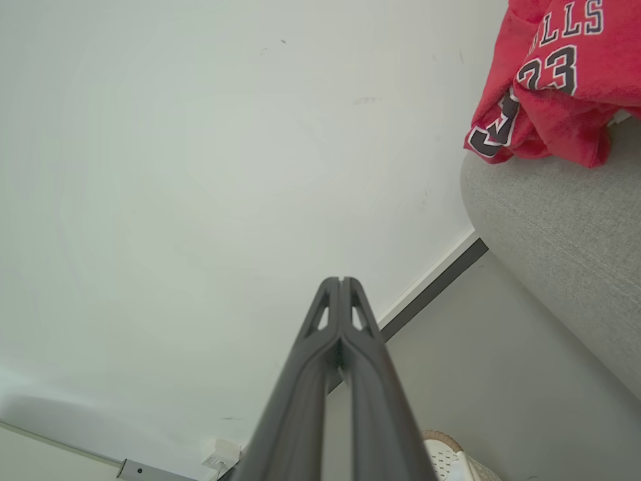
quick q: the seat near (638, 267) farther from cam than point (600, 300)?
no

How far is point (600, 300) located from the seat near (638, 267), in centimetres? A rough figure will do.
~4 cm

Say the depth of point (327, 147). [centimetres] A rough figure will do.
~63 cm

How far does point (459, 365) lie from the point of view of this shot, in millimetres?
~621 mm

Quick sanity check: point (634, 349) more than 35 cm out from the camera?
no

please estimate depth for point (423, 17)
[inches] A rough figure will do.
~21 in

